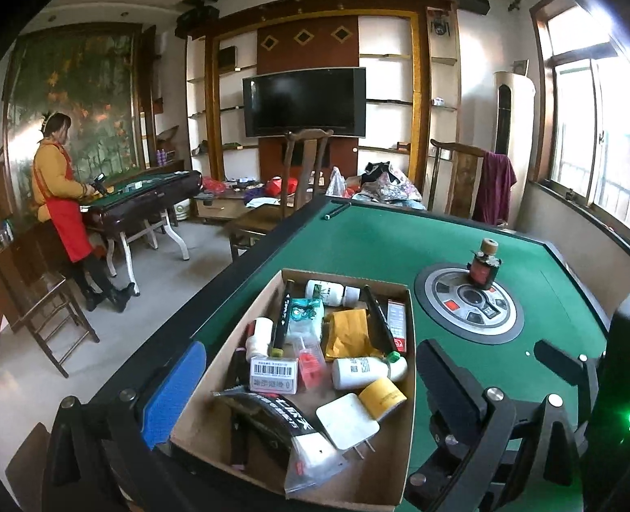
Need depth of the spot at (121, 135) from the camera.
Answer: About 205.7 cm from the camera.
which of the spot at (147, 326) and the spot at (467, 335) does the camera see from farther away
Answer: Looks like the spot at (147, 326).
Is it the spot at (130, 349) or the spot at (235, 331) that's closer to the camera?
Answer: It's the spot at (235, 331).
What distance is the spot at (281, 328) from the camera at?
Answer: 28.5 cm, roughly.
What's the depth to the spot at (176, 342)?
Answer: 29.3 cm from the camera.
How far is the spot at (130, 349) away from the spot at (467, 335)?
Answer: Close to 156.2 cm.
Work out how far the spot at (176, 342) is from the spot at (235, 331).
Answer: Around 10.1 cm, point to point.
